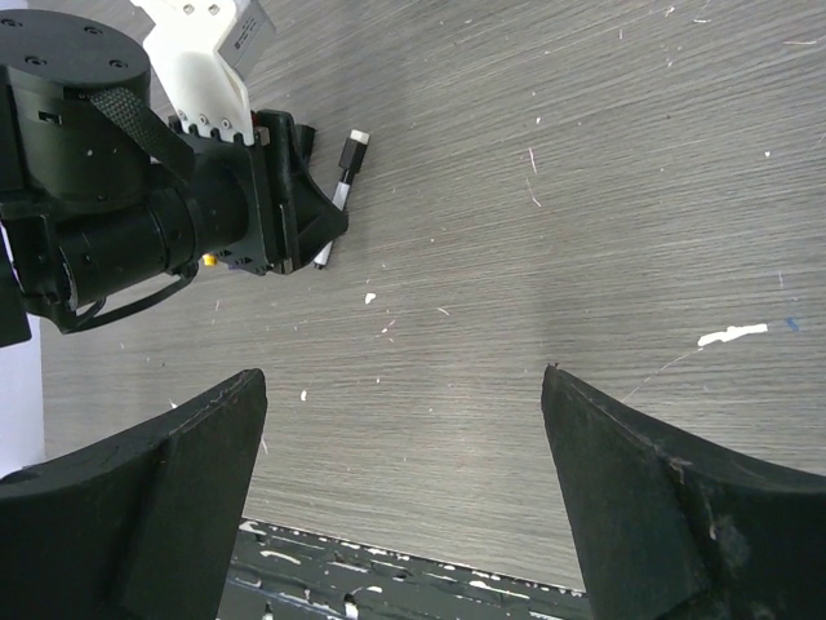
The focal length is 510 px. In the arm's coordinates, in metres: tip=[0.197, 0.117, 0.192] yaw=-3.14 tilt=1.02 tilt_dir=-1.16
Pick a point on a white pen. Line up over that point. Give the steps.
White pen: pixel (354, 151)
Where the gripper would land: (571, 352)
Gap right in the image ≈ -0.157 m
Gap up in the image ≈ 0.147 m
Image right, in the arm's axes = (cos(yaw), sin(yaw)) = (cos(-3.14), sin(-3.14)) = (-1.000, -0.002)
Image up, in the arm's axes = (-sin(yaw), cos(yaw)) = (0.002, -1.000)
Move = gap right × image right + gap up × image up = -0.157 × (-1.000, -0.002) + 0.147 × (0.002, -1.000) = (0.157, -0.147) m
Goal = tip + move = (0.197, 0.117) + (0.157, -0.147) = (0.354, -0.030) m
Length of the move = √(0.157² + (-0.147)²) = 0.215 m
Already lined up (within 0.02 m)? 0.215 ≥ 0.02, so no
